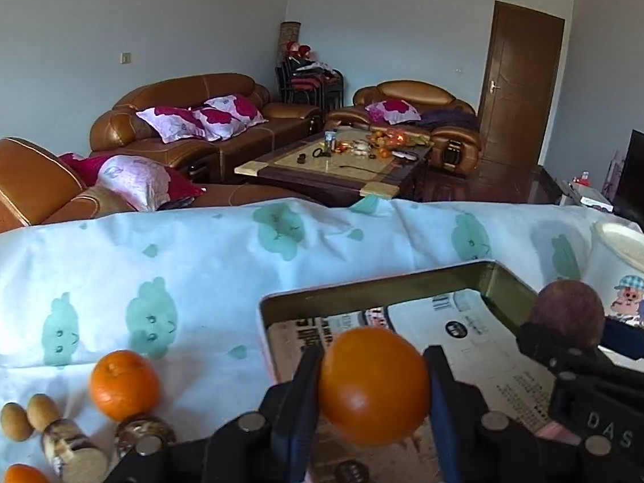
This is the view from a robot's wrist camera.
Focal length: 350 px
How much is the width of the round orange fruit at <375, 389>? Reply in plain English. Just about 0.033 m.
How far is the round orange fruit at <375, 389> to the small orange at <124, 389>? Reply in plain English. Close to 0.161 m.
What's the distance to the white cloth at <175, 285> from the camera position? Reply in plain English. That's 0.236 m.
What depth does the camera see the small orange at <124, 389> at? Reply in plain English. Maybe 0.155 m.
